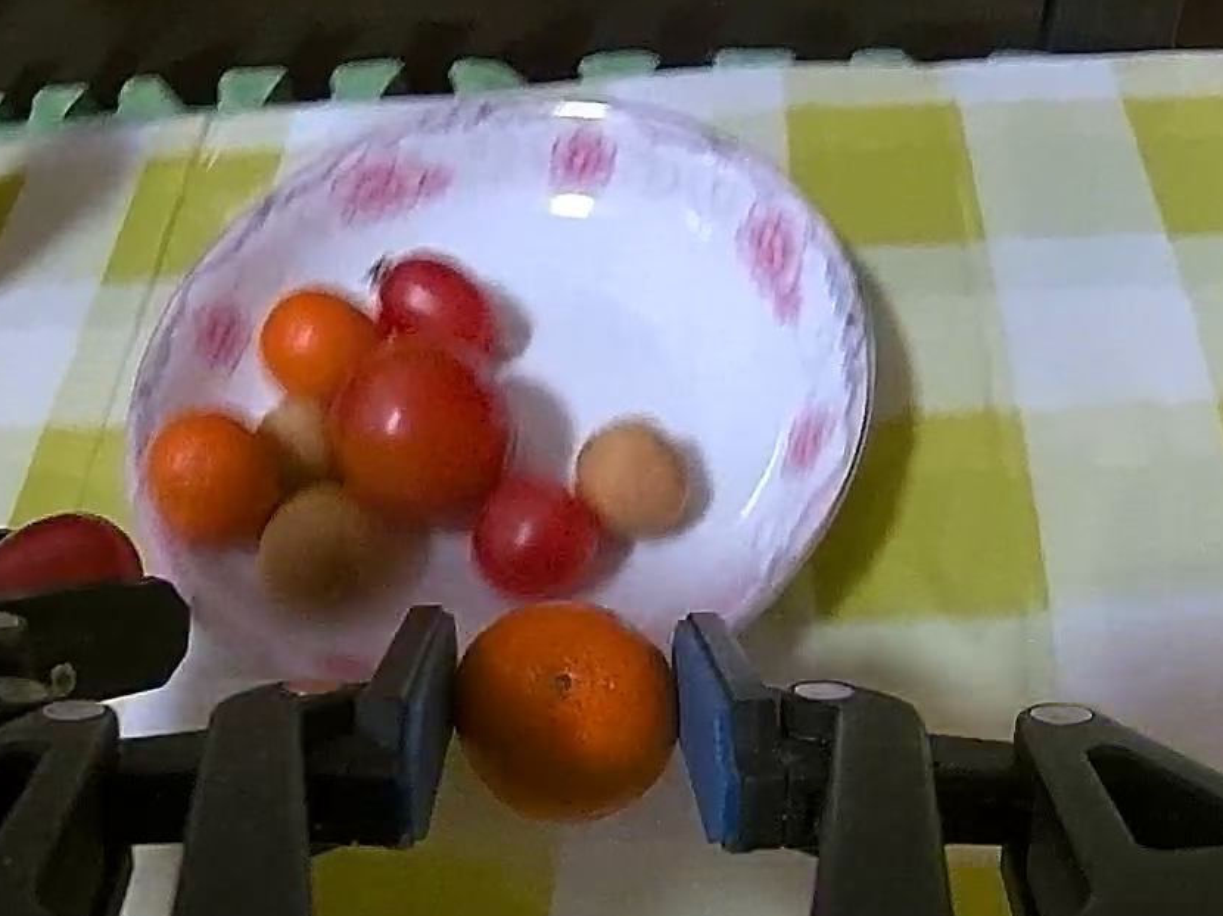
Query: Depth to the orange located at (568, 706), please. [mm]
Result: 133mm
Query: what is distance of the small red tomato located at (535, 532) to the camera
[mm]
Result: 238mm
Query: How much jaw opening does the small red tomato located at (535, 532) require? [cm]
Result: 2.7cm
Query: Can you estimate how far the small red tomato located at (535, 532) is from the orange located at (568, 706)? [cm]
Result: 10.5cm
